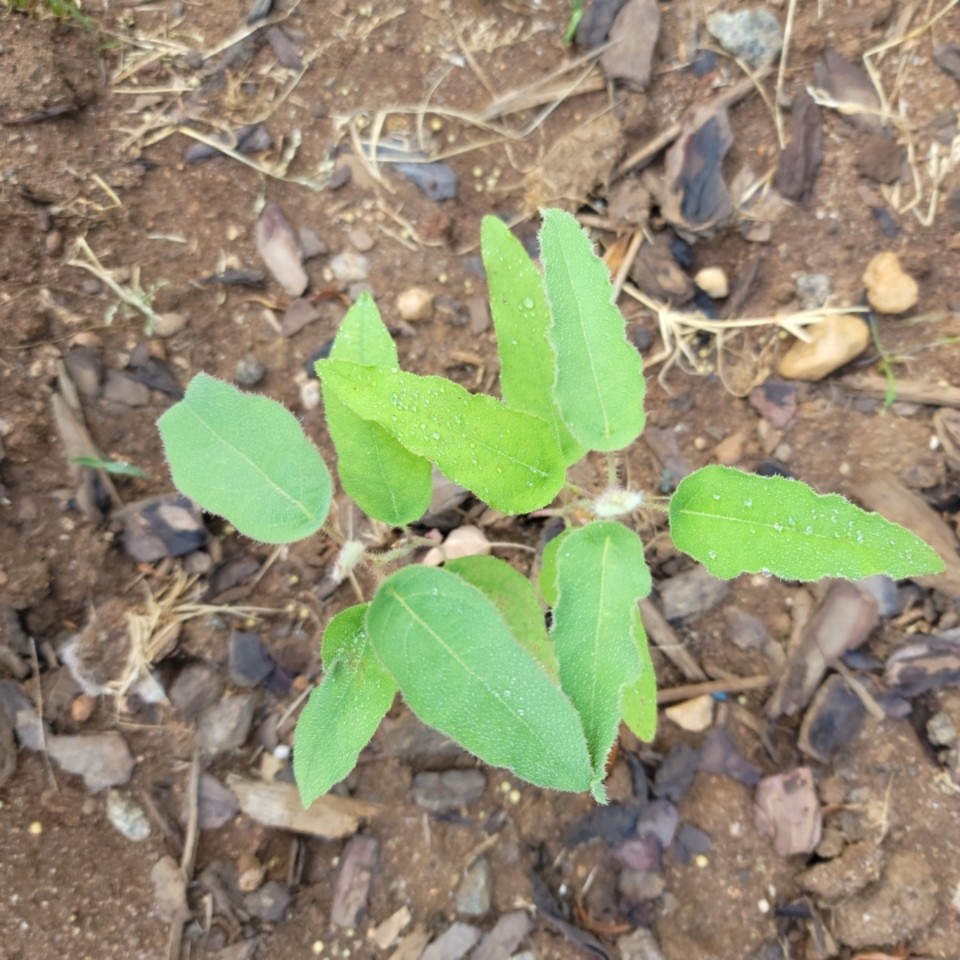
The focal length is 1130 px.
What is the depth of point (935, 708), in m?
0.31
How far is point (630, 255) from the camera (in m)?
0.33
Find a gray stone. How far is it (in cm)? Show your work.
Location: (94, 758)
Opposite edges: (47, 746), (132, 770)
Size in pixels = √((132 - 47)² + (770 - 746)²) = 88 px
Real size ≈ 2.4 cm
Distance = focal length × real size / size in pixels = 1130 × 2.4 / 88 = 30.8 cm
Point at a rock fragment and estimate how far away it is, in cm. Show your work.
Location: (790, 811)
Opposite edges: (782, 774), (796, 852)
Size in pixels = √((796 - 782)² + (852 - 774)²) = 79 px
Real size ≈ 2.2 cm
Distance = focal length × real size / size in pixels = 1130 × 2.2 / 79 = 31.5 cm
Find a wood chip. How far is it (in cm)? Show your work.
Location: (294, 812)
Opposite edges: (227, 784), (376, 814)
Size in pixels = √((376 - 227)² + (814 - 784)²) = 152 px
Real size ≈ 4.1 cm
Distance = focal length × real size / size in pixels = 1130 × 4.1 / 152 = 30.5 cm
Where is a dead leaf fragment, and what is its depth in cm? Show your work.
Location: (698, 174)
Opposite edges: (692, 235), (706, 106)
Size in pixels = √((706 - 692)² + (235 - 106)²) = 130 px
Real size ≈ 3.7 cm
Distance = focal length × real size / size in pixels = 1130 × 3.7 / 130 = 32.2 cm
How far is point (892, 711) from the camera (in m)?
0.31
